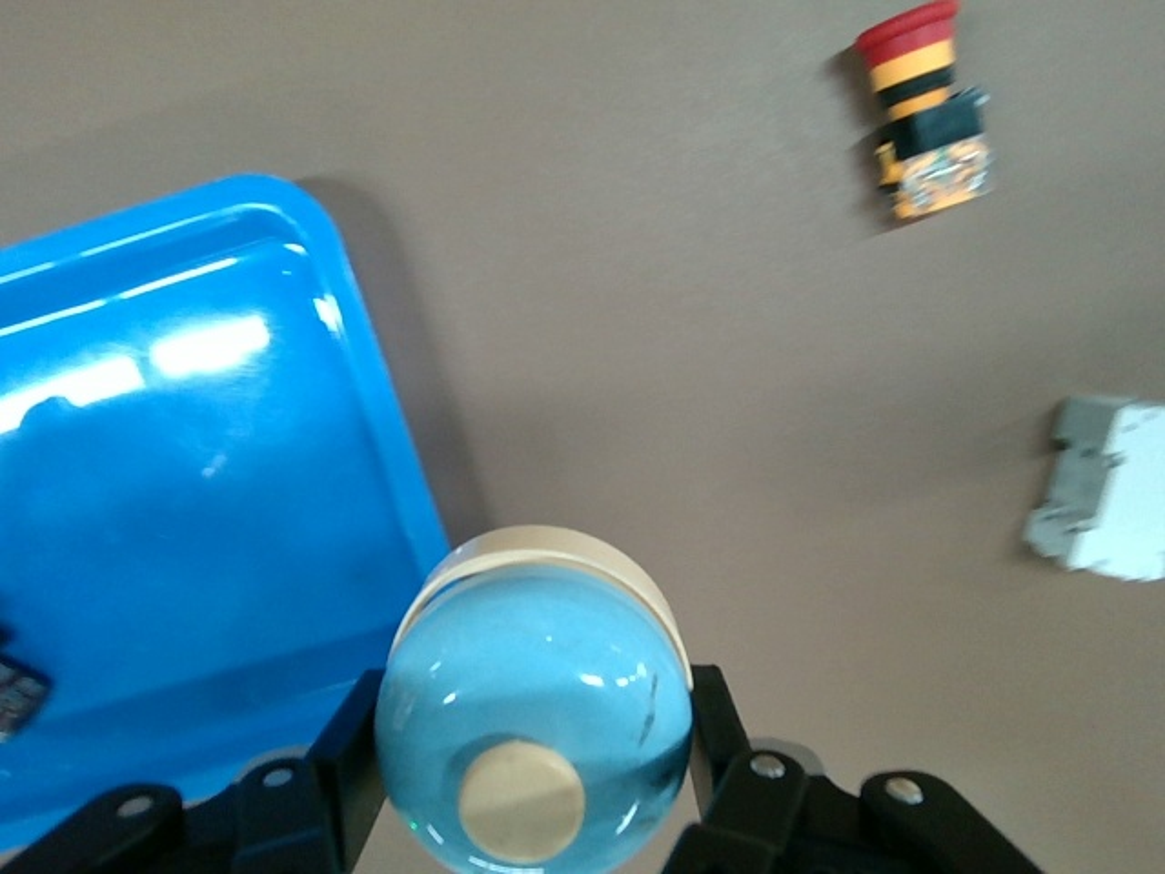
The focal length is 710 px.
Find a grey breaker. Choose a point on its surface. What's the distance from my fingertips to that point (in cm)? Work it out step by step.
Where the fingertips would meet: at (539, 696), depth ≈ 16.4 cm
Grey breaker: at (1100, 490), depth ≈ 30.9 cm
Ahead = object depth − fingertip depth = 30.9 − 16.4 = 14.5 cm
Right of the fingertips ≈ 23.8 cm
Down from the fingertips ≈ -3.7 cm
Straight-line distance = √(ahead² + right² + down²) = √(14.5² + 23.8² + (-3.7)²) = 28.1 cm
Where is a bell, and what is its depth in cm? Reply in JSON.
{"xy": [547, 656], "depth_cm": 11.7}
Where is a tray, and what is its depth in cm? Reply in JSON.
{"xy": [164, 472], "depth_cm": 33.7}
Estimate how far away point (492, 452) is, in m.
0.338
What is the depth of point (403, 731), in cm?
12.1
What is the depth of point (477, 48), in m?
0.301
